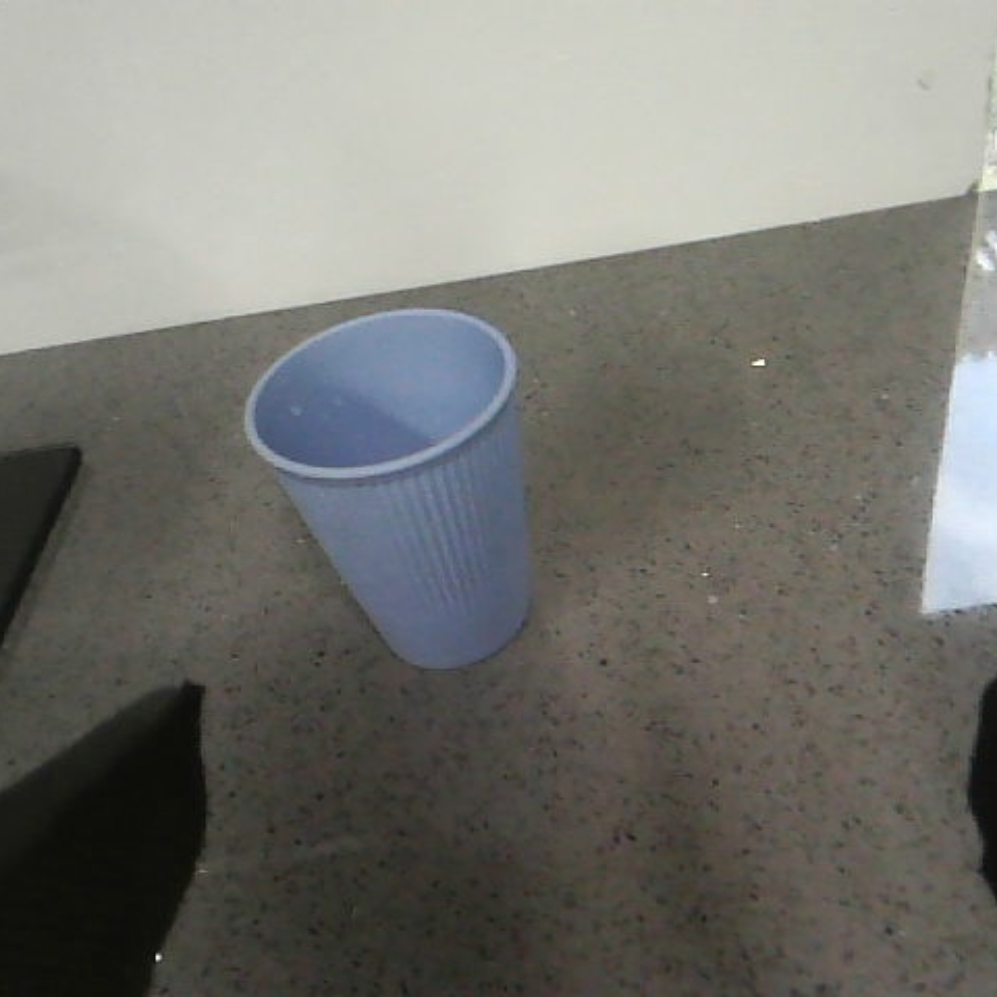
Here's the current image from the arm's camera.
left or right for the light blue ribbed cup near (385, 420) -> Easy: left.
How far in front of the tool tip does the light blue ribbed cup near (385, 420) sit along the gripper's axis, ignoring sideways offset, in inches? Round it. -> Approximately 9 in.
